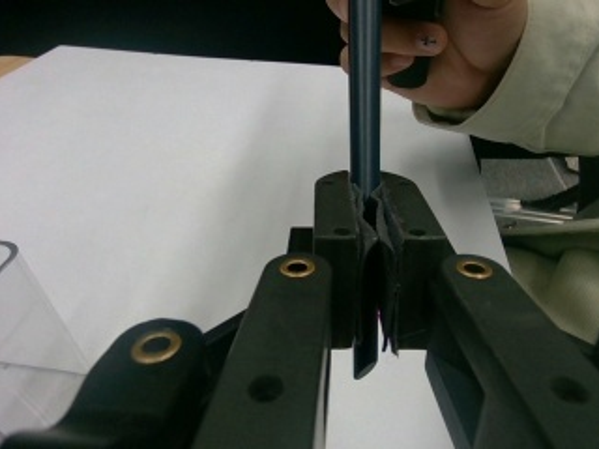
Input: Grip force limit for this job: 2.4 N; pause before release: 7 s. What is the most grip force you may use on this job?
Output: The grip force limit is 2.4 N.
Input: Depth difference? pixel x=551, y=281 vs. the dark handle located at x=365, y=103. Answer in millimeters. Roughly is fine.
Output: 209 mm
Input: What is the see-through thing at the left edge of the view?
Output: A clear plastic container
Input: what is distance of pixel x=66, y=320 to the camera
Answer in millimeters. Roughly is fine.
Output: 224 mm
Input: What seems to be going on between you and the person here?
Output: Handing over a dark rod-like object
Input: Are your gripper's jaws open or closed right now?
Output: Closed on something
